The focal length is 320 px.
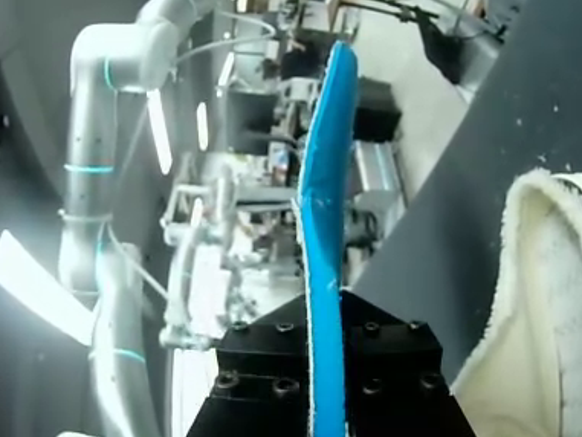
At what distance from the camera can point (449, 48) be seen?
0.880m

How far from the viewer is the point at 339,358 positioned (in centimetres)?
7.9

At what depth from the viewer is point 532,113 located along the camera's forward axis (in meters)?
0.171

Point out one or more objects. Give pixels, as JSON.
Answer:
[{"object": "blue insole", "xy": [326, 202]}]

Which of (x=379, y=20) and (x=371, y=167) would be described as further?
(x=379, y=20)

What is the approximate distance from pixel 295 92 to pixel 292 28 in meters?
0.968

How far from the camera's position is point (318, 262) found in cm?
9.5

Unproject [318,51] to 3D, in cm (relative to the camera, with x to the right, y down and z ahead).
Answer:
(34.2, -233.9, 409.0)

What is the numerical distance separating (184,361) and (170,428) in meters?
1.486

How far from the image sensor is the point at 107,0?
288.3 centimetres

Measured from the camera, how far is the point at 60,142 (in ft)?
8.904

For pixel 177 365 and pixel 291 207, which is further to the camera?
pixel 177 365

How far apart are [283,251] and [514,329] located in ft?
13.730

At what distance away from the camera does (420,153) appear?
1.810 metres

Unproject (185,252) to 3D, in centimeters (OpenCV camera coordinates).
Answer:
(-48.9, 16.5, 144.0)

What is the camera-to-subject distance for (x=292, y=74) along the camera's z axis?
4260 mm

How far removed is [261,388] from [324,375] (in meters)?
0.018

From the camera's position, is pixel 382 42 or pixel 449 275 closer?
pixel 449 275
